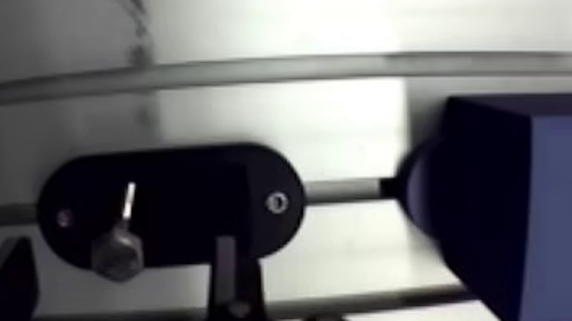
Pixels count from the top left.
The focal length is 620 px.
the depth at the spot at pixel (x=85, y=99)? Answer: 230 millimetres
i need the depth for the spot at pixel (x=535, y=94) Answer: 245 millimetres
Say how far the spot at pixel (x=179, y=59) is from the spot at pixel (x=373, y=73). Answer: 78 millimetres
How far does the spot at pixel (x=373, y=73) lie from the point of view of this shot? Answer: 249 millimetres
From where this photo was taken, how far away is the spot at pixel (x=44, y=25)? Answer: 223 millimetres
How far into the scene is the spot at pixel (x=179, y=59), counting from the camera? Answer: 231 millimetres
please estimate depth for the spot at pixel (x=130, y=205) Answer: 212 millimetres
